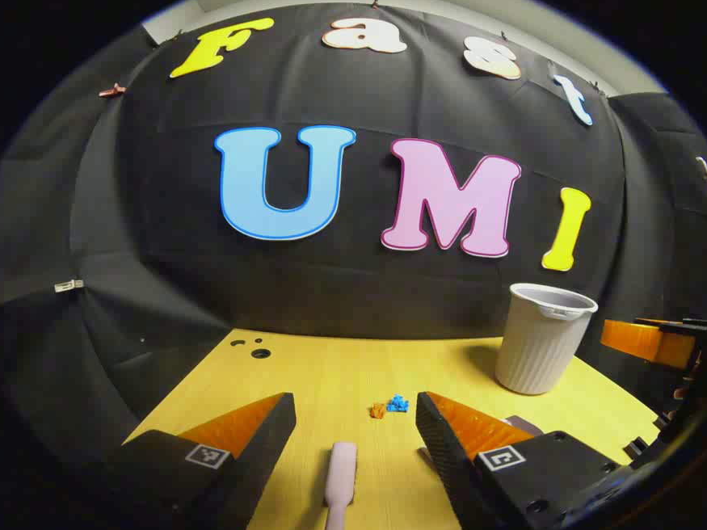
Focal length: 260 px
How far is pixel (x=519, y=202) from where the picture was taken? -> 530 millimeters.
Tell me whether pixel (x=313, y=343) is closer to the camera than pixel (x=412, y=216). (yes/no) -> No.
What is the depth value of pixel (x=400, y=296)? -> 616 millimeters.
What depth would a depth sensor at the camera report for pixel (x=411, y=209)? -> 540 millimeters.
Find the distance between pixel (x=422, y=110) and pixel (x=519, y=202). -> 337 millimeters.
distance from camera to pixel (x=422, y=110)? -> 460 millimeters.
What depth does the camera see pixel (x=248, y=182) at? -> 490 millimeters.
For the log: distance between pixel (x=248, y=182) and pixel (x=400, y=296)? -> 458 millimeters.
